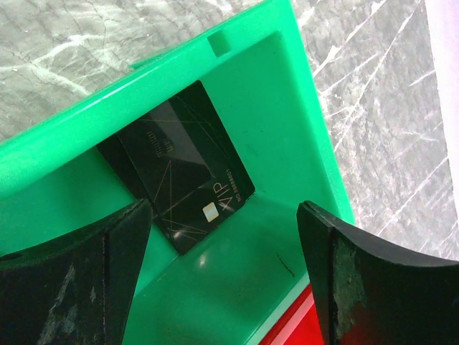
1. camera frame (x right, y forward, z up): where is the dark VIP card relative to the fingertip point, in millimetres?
-30, 10, 24
